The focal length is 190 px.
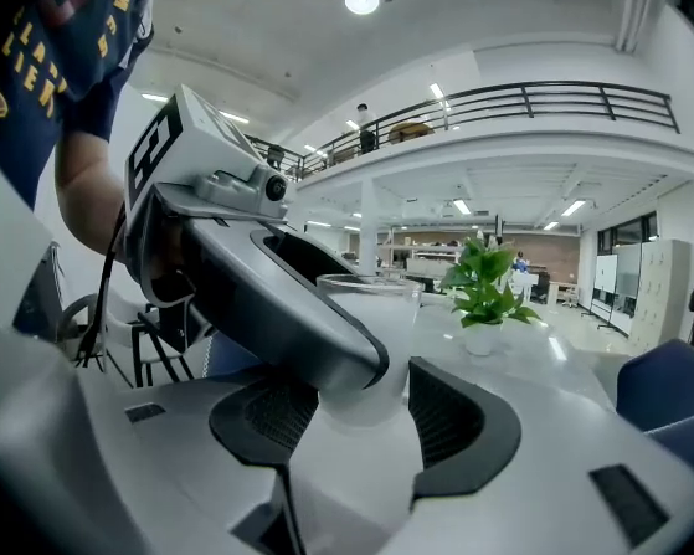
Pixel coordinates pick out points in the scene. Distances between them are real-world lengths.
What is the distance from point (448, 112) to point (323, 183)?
9.415 ft

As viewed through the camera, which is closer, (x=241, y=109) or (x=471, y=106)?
(x=471, y=106)

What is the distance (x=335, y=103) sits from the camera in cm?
383.0

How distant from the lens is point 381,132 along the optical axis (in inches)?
121.50

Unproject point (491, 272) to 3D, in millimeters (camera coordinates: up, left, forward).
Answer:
(7, -327, 357)

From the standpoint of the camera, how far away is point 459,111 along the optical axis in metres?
2.021

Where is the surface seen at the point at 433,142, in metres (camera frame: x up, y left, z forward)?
(1.917, -1.209, 2.100)

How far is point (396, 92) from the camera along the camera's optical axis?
11.796 ft

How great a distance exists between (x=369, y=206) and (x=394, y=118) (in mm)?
2219

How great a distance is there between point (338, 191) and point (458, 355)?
4.285 meters

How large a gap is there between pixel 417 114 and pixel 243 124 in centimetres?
642.5

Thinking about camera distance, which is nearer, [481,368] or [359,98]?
[481,368]

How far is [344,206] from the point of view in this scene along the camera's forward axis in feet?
18.068

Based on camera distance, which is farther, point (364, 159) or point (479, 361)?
point (364, 159)

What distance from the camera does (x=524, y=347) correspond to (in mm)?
426

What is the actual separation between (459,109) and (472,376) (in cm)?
366.8

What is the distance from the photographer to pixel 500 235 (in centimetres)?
186.3

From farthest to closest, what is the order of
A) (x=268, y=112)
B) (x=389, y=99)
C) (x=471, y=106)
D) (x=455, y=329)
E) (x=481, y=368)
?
(x=268, y=112)
(x=389, y=99)
(x=471, y=106)
(x=455, y=329)
(x=481, y=368)

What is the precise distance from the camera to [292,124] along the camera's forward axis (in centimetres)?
495.9

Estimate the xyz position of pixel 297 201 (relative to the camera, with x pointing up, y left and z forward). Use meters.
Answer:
(2.084, 1.403, 4.895)

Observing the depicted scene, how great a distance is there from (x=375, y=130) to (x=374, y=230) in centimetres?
205.8

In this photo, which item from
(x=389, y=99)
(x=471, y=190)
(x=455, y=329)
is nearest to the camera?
(x=455, y=329)

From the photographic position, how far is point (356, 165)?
3.114 m
